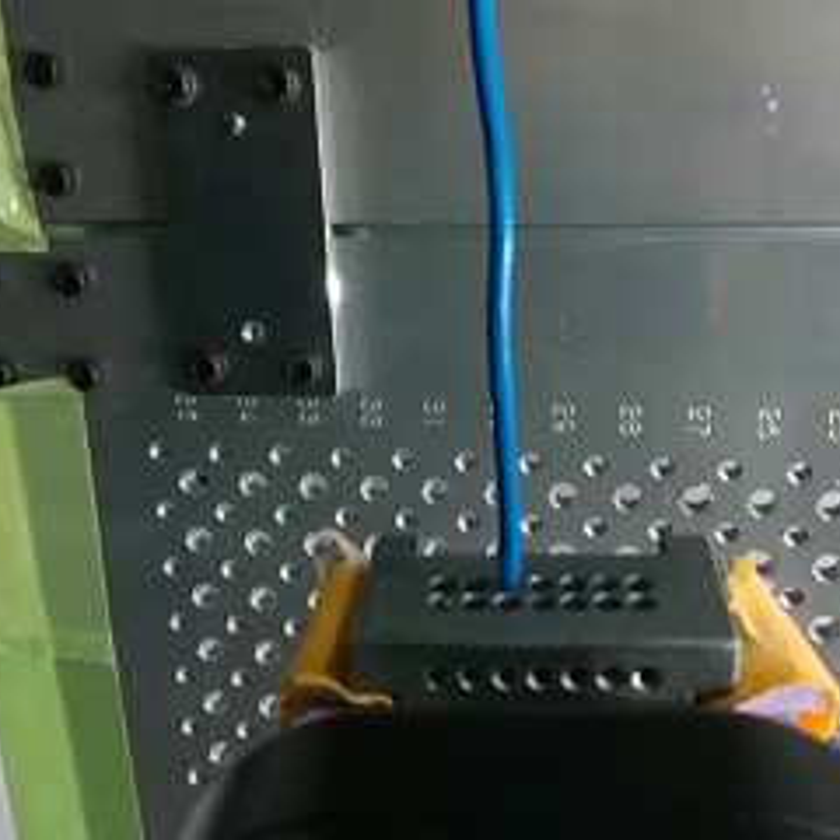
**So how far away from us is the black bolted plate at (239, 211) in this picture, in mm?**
307

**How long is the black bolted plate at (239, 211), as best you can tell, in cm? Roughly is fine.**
10

